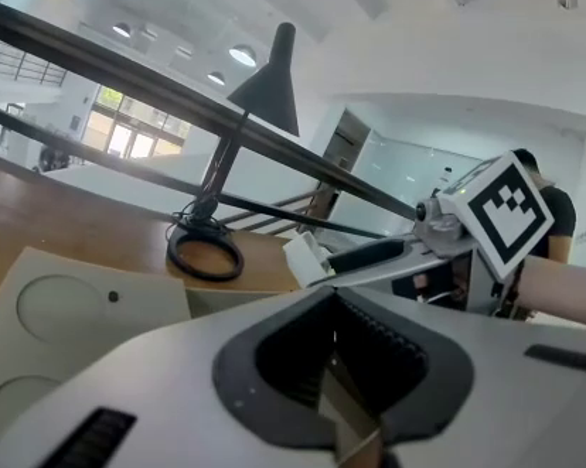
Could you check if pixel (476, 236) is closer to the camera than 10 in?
Yes

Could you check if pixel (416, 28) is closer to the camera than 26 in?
No

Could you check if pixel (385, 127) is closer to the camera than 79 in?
No

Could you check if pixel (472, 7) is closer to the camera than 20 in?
No

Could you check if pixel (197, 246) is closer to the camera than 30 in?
Yes

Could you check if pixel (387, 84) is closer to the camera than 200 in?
Yes

